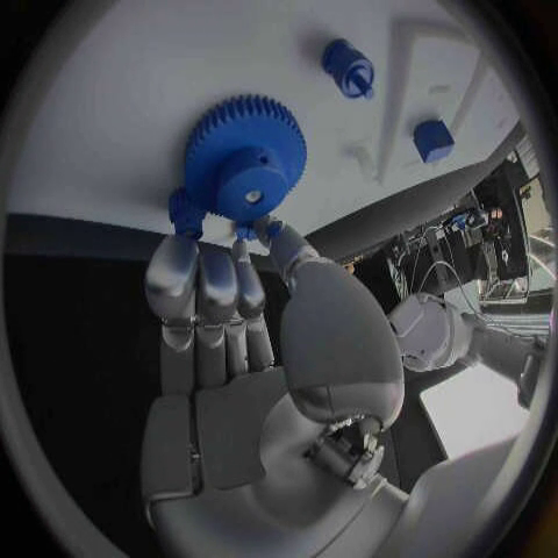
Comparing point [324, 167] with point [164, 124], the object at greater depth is point [324, 167].
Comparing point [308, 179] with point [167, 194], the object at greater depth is point [308, 179].
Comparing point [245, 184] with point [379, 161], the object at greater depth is point [379, 161].
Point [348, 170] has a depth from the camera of 4.3 inches.
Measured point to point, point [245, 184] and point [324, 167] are 2.8 inches apart.
